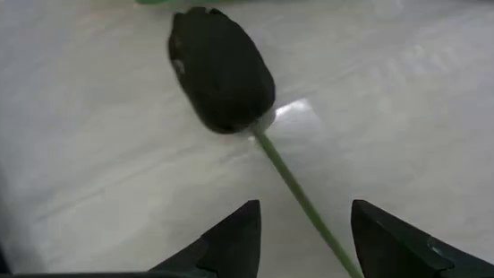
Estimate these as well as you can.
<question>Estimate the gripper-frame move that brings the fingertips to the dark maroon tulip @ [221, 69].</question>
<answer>left: 3.7 cm / up: 5.1 cm / forward: 4.2 cm</answer>
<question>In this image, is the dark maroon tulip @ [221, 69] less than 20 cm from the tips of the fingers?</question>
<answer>yes</answer>
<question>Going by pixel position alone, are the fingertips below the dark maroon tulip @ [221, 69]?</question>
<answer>yes</answer>
